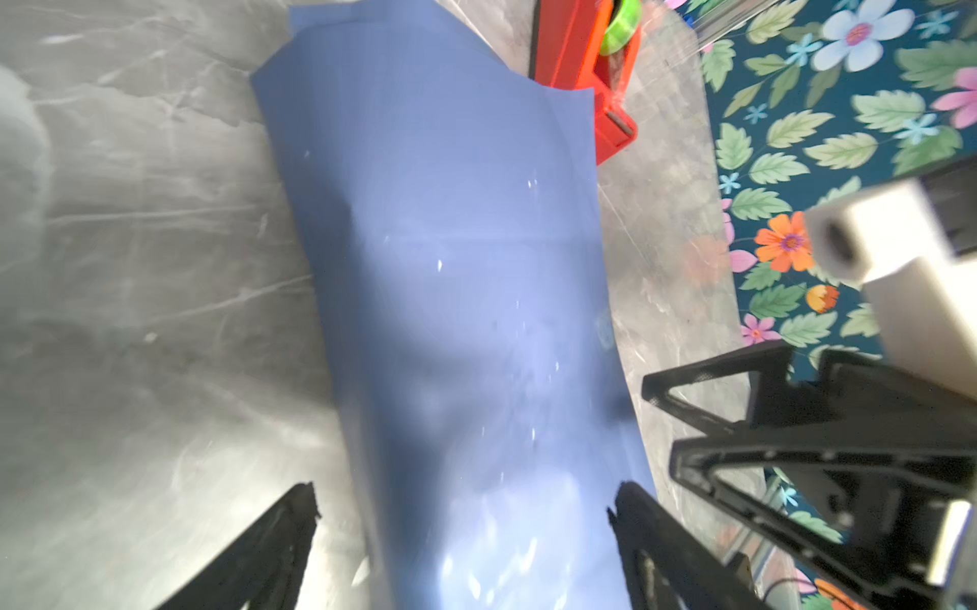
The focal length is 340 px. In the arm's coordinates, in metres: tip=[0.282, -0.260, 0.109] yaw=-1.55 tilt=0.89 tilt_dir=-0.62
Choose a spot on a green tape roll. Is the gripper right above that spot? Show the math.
Green tape roll: pixel (619, 36)
Going straight down, the gripper lands at: (423, 486)
Error right in the image ≈ 0.158 m
Error up in the image ≈ 0.273 m
Image right, in the arm's axes = (cos(yaw), sin(yaw)) = (cos(-1.55), sin(-1.55)) = (0.021, -1.000)
Image up, in the arm's axes = (-sin(yaw), cos(yaw)) = (1.000, 0.021)
Move = error right · image right + error up · image up = 0.158 · (0.021, -1.000) + 0.273 · (1.000, 0.021) = (0.276, -0.152) m
Goal = tip + move = (0.282, -0.260) + (0.276, -0.152) = (0.558, -0.412) m
Distance to move = √(0.276² + (-0.152)²) = 0.315 m
Lined up (within 0.02 m)? 0.315 ≥ 0.02, so no
